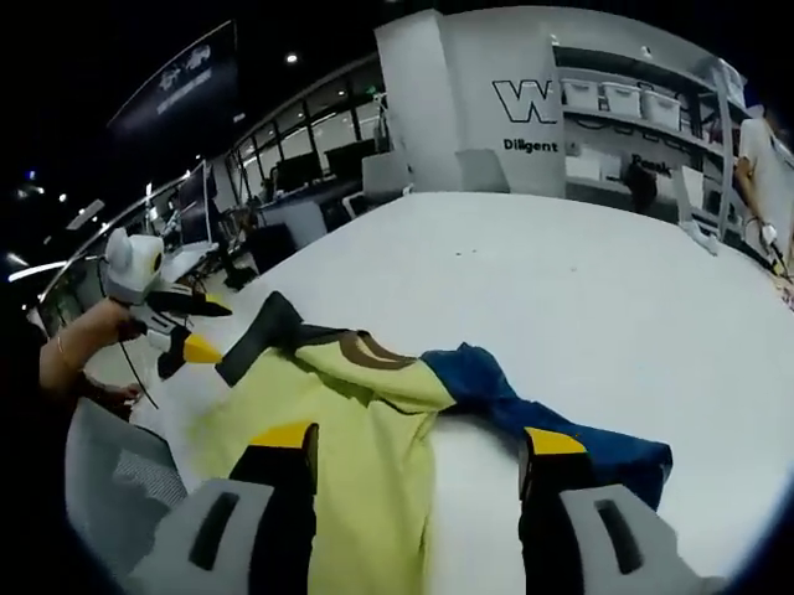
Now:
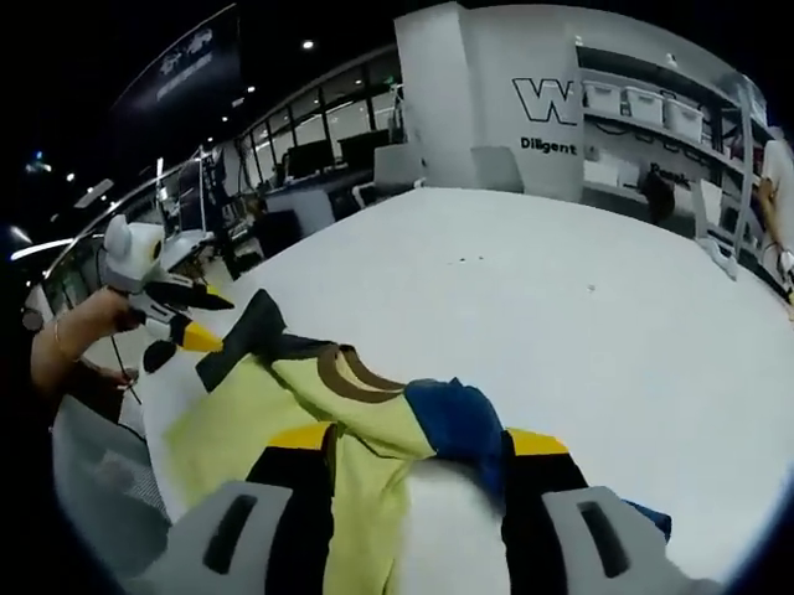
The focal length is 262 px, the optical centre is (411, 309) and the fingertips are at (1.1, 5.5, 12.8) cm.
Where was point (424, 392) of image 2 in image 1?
[439, 355]
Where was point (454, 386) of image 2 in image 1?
[463, 350]
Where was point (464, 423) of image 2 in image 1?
[476, 376]
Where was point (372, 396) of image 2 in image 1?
[394, 364]
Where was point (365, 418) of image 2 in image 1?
[390, 382]
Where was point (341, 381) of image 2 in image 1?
[364, 356]
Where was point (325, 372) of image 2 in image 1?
[348, 351]
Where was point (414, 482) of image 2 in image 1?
[438, 434]
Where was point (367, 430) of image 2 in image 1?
[394, 390]
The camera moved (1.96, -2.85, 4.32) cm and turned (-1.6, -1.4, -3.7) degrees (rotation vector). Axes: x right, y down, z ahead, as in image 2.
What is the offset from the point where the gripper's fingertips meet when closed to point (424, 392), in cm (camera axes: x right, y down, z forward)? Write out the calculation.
In image 1: (439, 355)
Lens distortion: too large to triangulate
Estimated depth ~ 19.8 cm
Right of the camera ~ 1.1 cm
Down from the camera ~ 6.5 cm
From the fingertips = (right, down, depth) - fingertips = (1.1, 6.5, 19.8) - (1.1, 5.5, 12.8) = (0.0, 1.0, 7.0) cm
Between the fingers? no
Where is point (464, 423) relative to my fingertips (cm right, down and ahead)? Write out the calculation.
In image 1: (476, 376)
Lens distortion: too large to triangulate
Estimated depth ~ 16.8 cm
Right of the camera ~ 3.7 cm
Down from the camera ~ 7.9 cm
From the fingertips = (right, down, depth) - fingertips = (3.7, 7.9, 16.8) - (1.1, 5.5, 12.8) = (2.6, 2.4, 4.0) cm
Between the fingers? no
